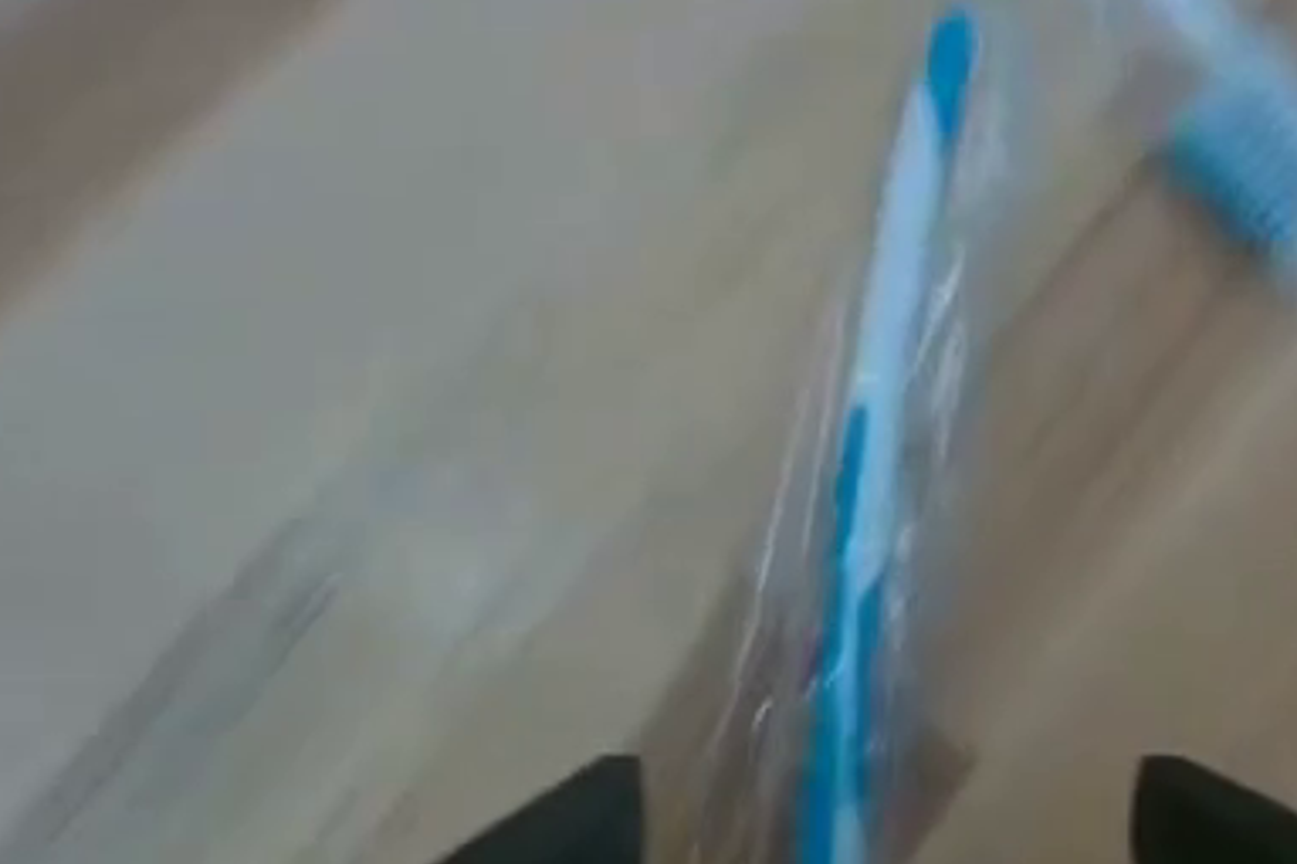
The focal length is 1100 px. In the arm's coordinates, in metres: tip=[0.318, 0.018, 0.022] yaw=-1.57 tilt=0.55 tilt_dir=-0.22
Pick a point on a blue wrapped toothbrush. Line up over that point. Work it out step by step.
Blue wrapped toothbrush: at (855, 621)
Where the gripper would land: (854, 792)
Gap right in the image ≈ 0.000 m
Gap up in the image ≈ 0.022 m
Image right, in the arm's axes = (cos(yaw), sin(yaw)) = (cos(-1.57), sin(-1.57)) = (0.001, -1.000)
Image up, in the arm's axes = (-sin(yaw), cos(yaw)) = (1.000, 0.001)
Move = gap right × image right + gap up × image up = 0.000 × (0.001, -1.000) + 0.022 × (1.000, 0.001) = (0.022, 0.000) m
Goal = tip + move = (0.318, 0.018) + (0.022, 0.000) = (0.340, 0.018) m
Distance to move = √(0.022² + 0.000²) = 0.022 m
Lined up before the move (within 0.02 m)? 0.022 ≥ 0.02, so no
